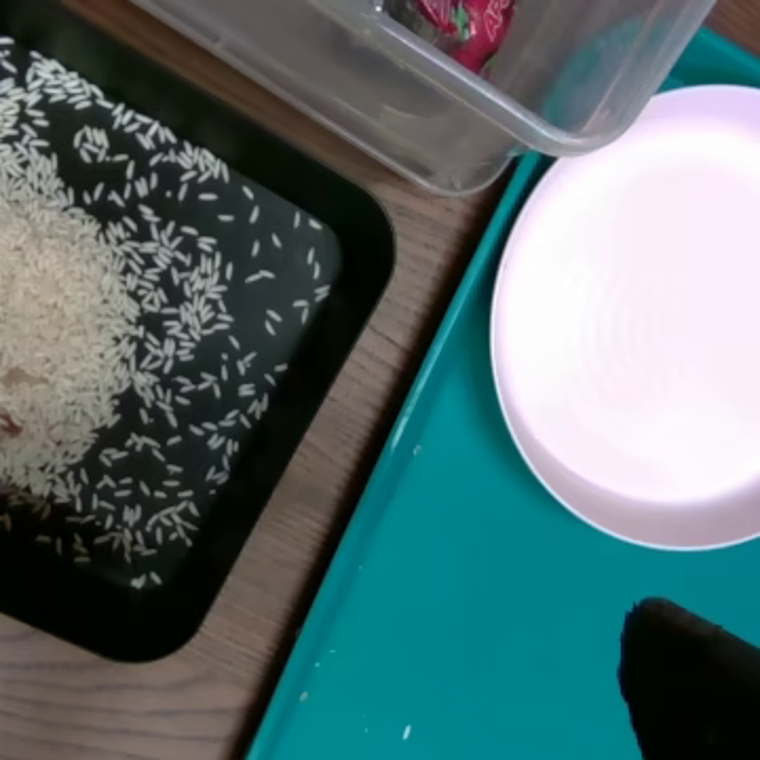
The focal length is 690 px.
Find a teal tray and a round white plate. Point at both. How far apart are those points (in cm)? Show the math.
Teal tray: pixel (452, 663), depth ≈ 30.1 cm
Round white plate: pixel (706, 294), depth ≈ 29.2 cm
Offset across the image ≈ 19.4 cm
Depth offset = 30.1 - 29.2 = 0.9 cm
Straight-line distance = √(offset across the image² + depth offset²) = √(19.4² + 0.9²) = 19.4 cm
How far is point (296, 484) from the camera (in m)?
0.285
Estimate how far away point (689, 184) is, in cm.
28.2
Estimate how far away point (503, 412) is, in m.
0.267
